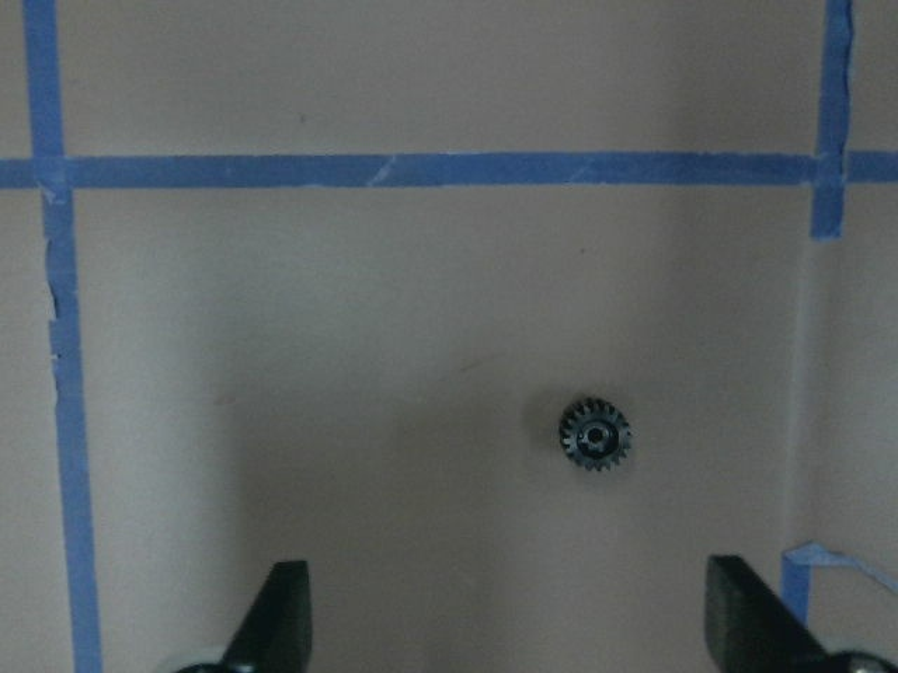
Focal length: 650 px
Question: The bearing gear is on the left or the right of the end effector?
Answer: right

Question: Homework: in the wrist camera image, how far above or below the gripper axis is the bearing gear in millimetres? Roughly is fine.
Answer: 22 mm up

Question: Along the gripper's forward direction, how far do the fingertips have left to the bearing gear in millimetres? Roughly is fine.
Answer: 52 mm

